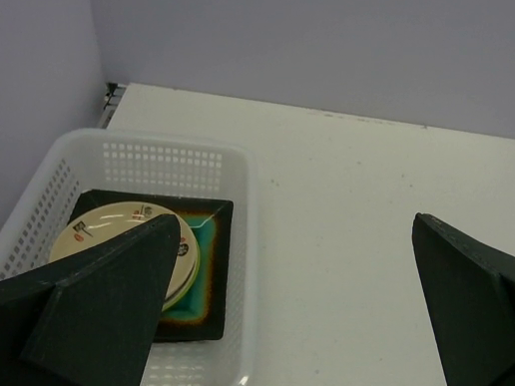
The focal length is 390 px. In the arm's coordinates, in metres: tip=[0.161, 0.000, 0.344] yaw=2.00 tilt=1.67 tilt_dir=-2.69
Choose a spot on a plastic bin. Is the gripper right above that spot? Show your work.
Plastic bin: pixel (189, 376)
Spot straight below the gripper: below the image
Gap right in the image: about -0.054 m
Gap up in the image: about 0.053 m
Image right, in the arm's axes = (cos(yaw), sin(yaw)) = (cos(2.00), sin(2.00)) = (-0.416, 0.909)
Image up, in the arm's axes = (-sin(yaw), cos(yaw)) = (-0.909, -0.416)
Move = gap right * image right + gap up * image up = -0.054 * (-0.416, 0.909) + 0.053 * (-0.909, -0.416) = (-0.026, -0.071) m
Goal = tip + move = (0.161, 0.000) + (-0.026, -0.071) = (0.135, -0.071) m
Length of the move = sqrt((-0.026)^2 + (-0.071)^2) = 0.076 m
Lined up (within 0.02 m)? 0.076 >= 0.02, so no
